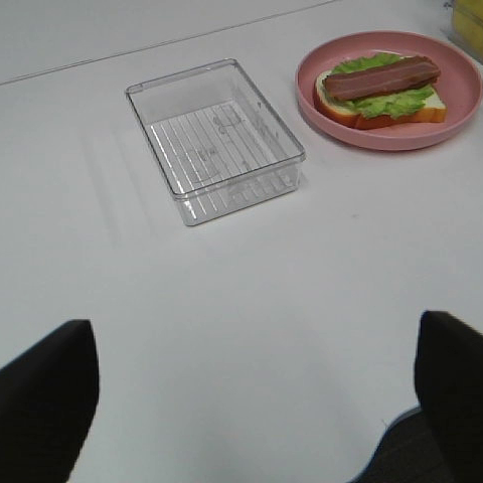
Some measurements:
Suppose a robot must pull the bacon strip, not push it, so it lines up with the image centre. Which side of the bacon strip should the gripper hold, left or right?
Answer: Left.
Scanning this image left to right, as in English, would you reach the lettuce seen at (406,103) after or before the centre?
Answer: After.
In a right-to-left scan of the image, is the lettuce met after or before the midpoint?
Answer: Before.
